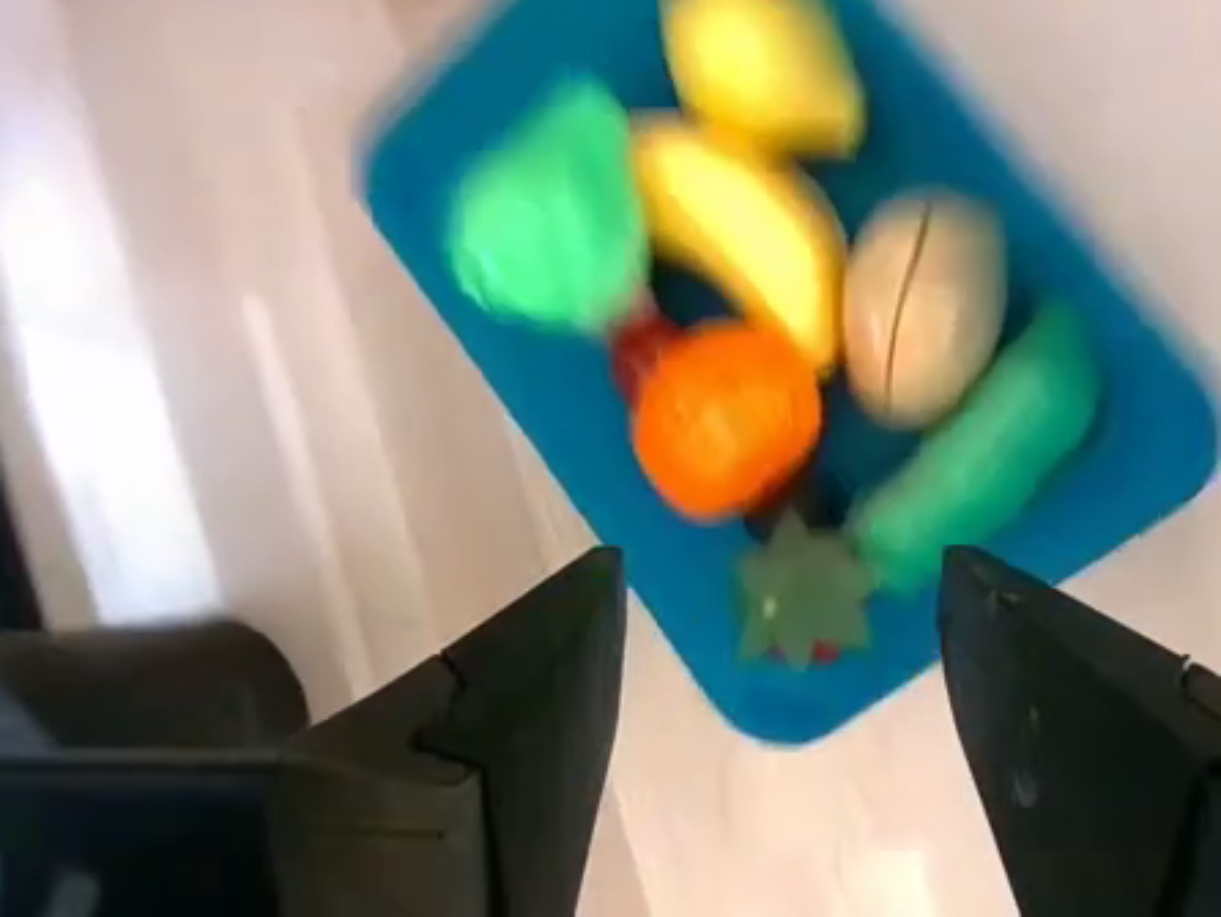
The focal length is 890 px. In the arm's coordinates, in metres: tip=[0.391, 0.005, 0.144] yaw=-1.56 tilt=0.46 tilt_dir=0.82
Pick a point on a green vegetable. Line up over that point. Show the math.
Green vegetable: pixel (970, 477)
Going straight down, the gripper lands at: (906, 500)
Error right in the picture ~ 0.014 m
Error up in the picture ~ 0.006 m
Picture right, in the arm's axes = (cos(yaw), sin(yaw)) = (cos(-1.56), sin(-1.56)) = (0.011, -1.000)
Picture up, in the arm's axes = (-sin(yaw), cos(yaw)) = (1.000, 0.011)
Move = error right * picture right + error up * picture up = 0.014 * (0.011, -1.000) + 0.006 * (1.000, 0.011) = (0.006, -0.014) m
New position = tip + move = (0.391, 0.005) + (0.006, -0.014) = (0.397, -0.009) m
Length of the move = sqrt(0.006**2 + (-0.014)**2) = 0.015 m
Already lined up (within 0.02 m)? 0.015 < 0.02, so yes
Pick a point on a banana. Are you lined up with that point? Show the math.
Banana: pixel (740, 217)
Going straight down, the gripper lands at: (906, 500)
Error right in the picture ~ -0.041 m
Error up in the picture ~ 0.069 m
Picture right, in the arm's axes = (cos(yaw), sin(yaw)) = (cos(-1.56), sin(-1.56)) = (0.011, -1.000)
Picture up, in the arm's axes = (-sin(yaw), cos(yaw)) = (1.000, 0.011)
Move = error right * picture right + error up * picture up = -0.041 * (0.011, -1.000) + 0.069 * (1.000, 0.011) = (0.069, 0.042) m
New position = tip + move = (0.391, 0.005) + (0.069, 0.042) = (0.460, 0.047) m
Length of the move = sqrt(0.069**2 + 0.042**2) = 0.081 m
Lined up (within 0.02 m)? 0.081 >= 0.02, so no
